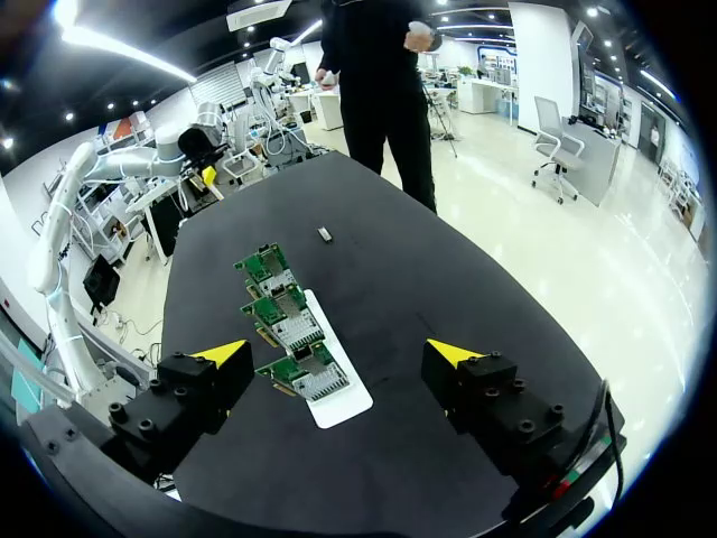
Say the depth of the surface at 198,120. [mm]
Somewhere near 449 millimeters.

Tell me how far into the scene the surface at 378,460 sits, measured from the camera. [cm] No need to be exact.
Looks like 21 centimeters.

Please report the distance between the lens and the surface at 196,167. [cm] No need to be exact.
Roughly 42 centimeters from the viewpoint.

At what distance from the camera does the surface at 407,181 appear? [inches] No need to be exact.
The camera is 46 inches from the surface at 407,181.

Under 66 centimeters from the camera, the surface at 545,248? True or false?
false

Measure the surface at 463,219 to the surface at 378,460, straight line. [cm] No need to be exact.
Just about 167 centimeters.

